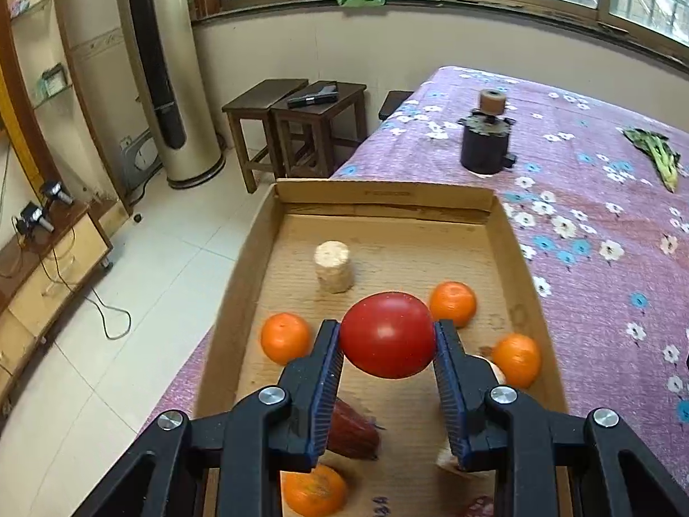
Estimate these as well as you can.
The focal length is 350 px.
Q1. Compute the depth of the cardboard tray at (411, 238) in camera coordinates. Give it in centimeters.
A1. about 30.6 centimeters

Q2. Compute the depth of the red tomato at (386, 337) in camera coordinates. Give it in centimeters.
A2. about 10.2 centimeters

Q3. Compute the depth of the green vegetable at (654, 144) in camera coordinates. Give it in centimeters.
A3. about 44.8 centimeters

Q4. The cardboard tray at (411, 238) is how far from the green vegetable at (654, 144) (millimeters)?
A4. about 490 millimeters

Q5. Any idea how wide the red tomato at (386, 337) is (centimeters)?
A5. about 3.0 centimeters

